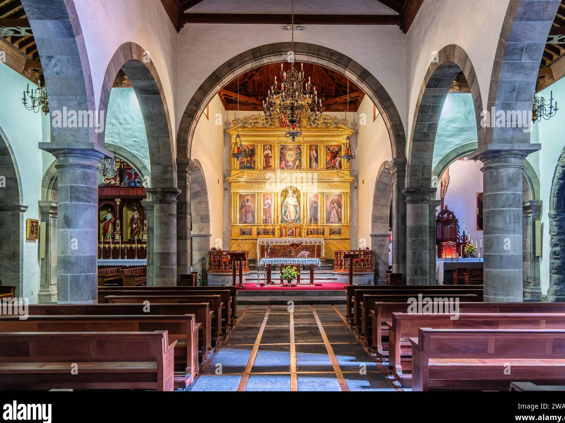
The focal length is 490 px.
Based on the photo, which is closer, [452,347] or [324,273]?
[452,347]

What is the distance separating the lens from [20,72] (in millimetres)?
11748

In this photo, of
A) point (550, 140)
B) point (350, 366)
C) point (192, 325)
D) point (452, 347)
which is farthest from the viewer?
point (550, 140)

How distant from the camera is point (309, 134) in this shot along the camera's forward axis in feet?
67.9

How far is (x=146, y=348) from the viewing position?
161 inches

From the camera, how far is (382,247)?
678 inches

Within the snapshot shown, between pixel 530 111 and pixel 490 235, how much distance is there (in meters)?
1.70

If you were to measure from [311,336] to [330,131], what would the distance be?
13712mm

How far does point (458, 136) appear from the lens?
45.0 feet

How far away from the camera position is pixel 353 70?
11.6m

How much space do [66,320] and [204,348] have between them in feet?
6.94

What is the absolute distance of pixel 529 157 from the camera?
503 inches

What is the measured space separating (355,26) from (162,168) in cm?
562

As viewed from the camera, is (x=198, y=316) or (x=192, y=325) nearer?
(x=192, y=325)

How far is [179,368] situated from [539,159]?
11.2 m

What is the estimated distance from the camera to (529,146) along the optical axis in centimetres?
626

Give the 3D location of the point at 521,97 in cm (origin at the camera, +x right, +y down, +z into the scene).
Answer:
(313, -149, 637)

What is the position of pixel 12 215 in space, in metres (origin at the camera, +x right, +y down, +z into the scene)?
(-6.35, 0.09, 11.74)

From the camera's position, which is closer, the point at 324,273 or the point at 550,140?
the point at 550,140

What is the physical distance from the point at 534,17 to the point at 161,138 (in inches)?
291

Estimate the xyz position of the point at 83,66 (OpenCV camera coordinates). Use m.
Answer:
(-2.50, -1.83, 6.23)

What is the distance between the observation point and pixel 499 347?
411cm

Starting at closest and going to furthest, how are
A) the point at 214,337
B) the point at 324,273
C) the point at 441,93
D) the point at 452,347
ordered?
the point at 452,347 < the point at 214,337 < the point at 441,93 < the point at 324,273
